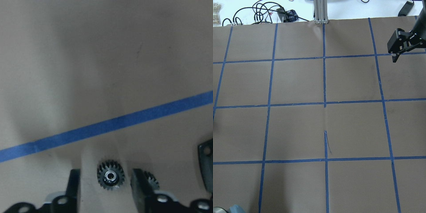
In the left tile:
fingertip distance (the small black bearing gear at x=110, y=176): 1 cm.
